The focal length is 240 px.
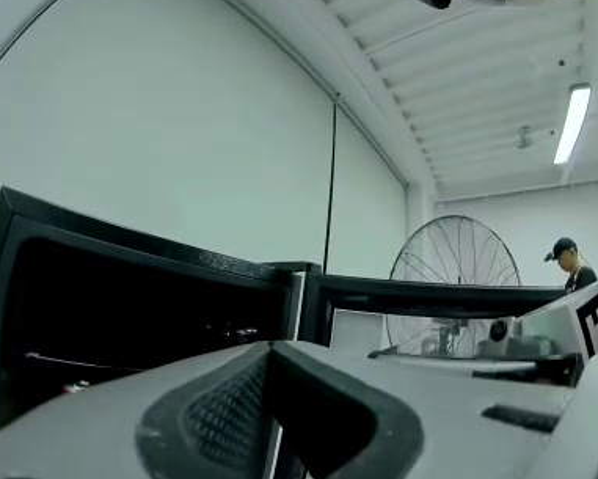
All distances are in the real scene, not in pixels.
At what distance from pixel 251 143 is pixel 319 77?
104.7cm

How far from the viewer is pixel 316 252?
5.019 feet

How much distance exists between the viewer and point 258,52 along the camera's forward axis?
123.0 centimetres

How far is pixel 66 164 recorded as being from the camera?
521 millimetres

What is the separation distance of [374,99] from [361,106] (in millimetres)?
134

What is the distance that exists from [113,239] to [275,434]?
0.35 meters

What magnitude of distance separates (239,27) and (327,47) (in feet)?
2.22

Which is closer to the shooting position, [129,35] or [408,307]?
[408,307]

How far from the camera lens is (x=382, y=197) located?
2.48 metres

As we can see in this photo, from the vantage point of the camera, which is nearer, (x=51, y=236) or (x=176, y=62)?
(x=51, y=236)

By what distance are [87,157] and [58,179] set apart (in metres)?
0.12

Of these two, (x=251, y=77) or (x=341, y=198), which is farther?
(x=341, y=198)

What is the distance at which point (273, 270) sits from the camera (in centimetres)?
34.5

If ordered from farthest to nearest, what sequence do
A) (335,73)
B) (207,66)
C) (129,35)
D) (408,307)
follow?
(335,73) > (207,66) > (129,35) > (408,307)

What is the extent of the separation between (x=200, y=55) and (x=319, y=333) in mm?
1297

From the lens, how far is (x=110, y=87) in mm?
612

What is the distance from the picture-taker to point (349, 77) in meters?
1.72

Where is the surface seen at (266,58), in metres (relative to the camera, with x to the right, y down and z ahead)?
(-0.182, -1.166, 1.282)

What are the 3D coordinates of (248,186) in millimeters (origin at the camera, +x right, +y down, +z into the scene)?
(-244, -264, 1126)

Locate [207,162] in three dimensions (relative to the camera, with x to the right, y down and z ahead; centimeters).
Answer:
(-39.4, -33.8, 95.2)

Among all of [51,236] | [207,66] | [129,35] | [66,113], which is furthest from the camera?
[207,66]

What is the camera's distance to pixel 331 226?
1.67 meters

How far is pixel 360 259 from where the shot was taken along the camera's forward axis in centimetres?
197.2
